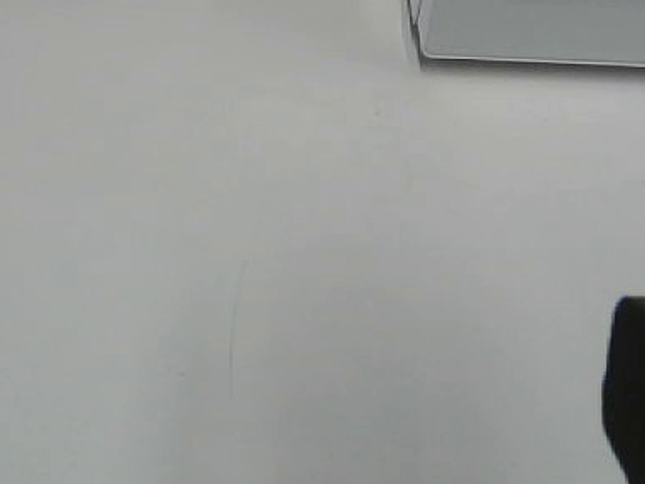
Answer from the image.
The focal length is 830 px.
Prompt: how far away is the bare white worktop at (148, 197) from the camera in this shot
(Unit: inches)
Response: About 18.1 inches from the camera.

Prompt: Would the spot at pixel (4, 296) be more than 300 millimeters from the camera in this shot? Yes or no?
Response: yes

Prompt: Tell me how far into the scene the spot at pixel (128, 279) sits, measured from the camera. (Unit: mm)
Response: It's about 428 millimeters away.

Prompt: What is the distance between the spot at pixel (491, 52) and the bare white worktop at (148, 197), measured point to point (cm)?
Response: 23.4 centimeters or so.

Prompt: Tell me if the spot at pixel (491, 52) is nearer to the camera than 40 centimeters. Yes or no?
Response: no

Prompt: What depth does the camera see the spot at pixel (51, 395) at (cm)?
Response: Estimated at 38.8 centimeters.

